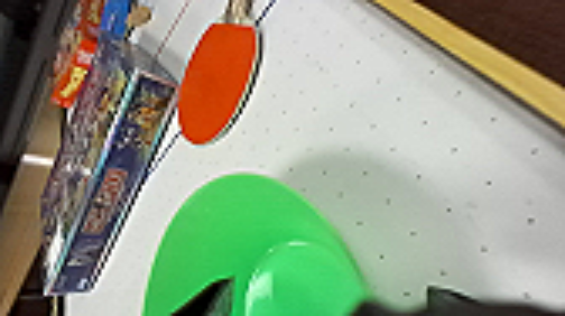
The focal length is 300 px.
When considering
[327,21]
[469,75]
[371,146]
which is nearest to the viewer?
[469,75]

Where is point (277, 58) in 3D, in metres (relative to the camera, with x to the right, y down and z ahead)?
(-0.004, -0.099, 0.303)

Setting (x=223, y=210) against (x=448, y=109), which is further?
(x=223, y=210)

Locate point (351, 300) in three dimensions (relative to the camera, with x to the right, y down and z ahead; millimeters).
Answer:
(45, 93, 197)

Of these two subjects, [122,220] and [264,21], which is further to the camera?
[122,220]

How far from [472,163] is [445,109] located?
0.04m

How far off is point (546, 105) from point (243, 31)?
11.06 inches

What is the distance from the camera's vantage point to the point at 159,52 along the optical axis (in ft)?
1.75

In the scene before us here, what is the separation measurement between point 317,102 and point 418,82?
8.2 cm

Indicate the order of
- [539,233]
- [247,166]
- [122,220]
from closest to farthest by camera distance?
1. [539,233]
2. [247,166]
3. [122,220]

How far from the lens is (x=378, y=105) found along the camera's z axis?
216mm

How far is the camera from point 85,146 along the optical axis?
1.590 ft

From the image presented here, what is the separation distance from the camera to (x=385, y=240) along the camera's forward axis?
0.19 m

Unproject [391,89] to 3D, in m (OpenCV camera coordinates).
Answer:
(0.077, -0.048, 0.212)

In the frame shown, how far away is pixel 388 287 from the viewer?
18.6 cm

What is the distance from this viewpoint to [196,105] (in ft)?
1.25

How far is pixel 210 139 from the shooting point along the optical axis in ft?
1.13

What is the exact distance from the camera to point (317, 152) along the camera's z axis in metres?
0.24

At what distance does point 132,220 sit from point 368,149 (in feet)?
1.28

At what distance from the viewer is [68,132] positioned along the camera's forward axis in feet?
1.99

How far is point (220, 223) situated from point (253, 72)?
0.16m

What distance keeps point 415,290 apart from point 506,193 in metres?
0.07
